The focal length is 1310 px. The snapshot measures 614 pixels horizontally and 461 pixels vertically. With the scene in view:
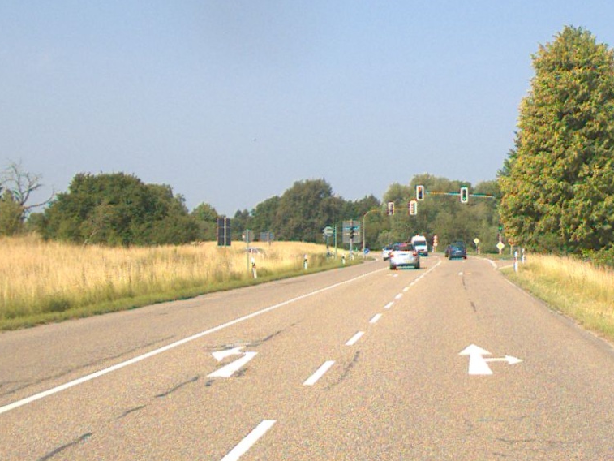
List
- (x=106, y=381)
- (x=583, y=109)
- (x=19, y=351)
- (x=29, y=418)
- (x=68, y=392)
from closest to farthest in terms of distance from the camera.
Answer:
(x=29, y=418) < (x=68, y=392) < (x=106, y=381) < (x=19, y=351) < (x=583, y=109)

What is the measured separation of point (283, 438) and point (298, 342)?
34.8 feet

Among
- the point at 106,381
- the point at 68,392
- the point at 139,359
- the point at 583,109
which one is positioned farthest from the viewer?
the point at 583,109

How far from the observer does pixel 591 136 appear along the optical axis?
7696 centimetres

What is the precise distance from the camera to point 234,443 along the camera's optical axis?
33.1 ft

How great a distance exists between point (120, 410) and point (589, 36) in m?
69.2

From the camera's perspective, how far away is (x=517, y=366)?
52.3 ft

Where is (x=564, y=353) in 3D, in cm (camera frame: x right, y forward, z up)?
(352, 1767, -161)

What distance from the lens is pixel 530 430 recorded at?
1065cm

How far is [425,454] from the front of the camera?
945 centimetres

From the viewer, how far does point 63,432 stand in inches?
435

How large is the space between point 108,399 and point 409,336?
29.9ft

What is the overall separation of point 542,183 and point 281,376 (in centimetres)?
6292

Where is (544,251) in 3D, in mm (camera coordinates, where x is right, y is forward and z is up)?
(13684, 74625, -1119)

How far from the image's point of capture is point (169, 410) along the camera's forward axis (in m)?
12.4

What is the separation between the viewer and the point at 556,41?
7798 centimetres

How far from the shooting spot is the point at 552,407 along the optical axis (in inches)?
472

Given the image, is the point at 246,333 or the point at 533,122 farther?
the point at 533,122

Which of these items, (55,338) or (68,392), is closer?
(68,392)

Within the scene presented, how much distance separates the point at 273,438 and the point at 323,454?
81cm

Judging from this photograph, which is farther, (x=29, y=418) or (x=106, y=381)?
(x=106, y=381)

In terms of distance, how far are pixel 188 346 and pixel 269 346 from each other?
4.27 ft

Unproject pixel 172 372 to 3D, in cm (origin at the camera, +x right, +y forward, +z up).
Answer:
(-160, 1609, -164)
